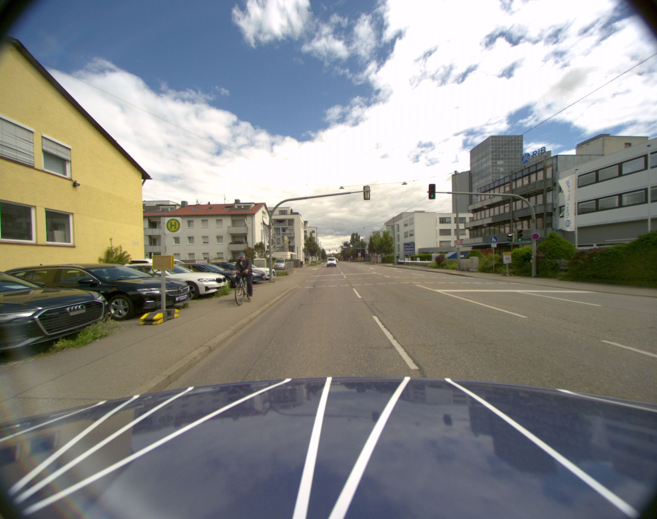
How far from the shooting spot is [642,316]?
246 inches

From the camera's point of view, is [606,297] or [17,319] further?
[606,297]

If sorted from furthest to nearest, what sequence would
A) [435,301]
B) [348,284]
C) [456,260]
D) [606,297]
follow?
[456,260], [348,284], [606,297], [435,301]

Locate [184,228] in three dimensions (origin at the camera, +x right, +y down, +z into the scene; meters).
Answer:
(-23.55, -5.38, 37.42)

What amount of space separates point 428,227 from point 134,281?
73.8 meters

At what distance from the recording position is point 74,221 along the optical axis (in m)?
11.8

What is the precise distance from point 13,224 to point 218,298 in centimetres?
1229

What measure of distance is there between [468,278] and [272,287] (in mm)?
15397

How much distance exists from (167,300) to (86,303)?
188cm

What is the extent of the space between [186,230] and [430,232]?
63.4 meters

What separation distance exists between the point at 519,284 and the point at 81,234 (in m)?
24.7

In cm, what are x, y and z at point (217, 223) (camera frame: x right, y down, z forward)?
(-1827, -627, 3766)

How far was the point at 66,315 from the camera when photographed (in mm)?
3962

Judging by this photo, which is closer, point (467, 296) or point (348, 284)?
point (467, 296)

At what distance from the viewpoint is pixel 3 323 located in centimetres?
334

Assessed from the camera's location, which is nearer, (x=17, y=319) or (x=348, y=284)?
(x=17, y=319)

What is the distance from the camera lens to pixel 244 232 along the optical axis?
36487 mm

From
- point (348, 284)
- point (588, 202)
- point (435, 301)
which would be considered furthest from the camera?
point (588, 202)

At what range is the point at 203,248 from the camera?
37.5 m

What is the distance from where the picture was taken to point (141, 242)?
53.1 ft

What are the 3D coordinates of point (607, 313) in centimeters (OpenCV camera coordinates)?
(789, 147, 656)

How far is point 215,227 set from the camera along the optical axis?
123 feet

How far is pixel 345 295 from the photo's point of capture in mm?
10985
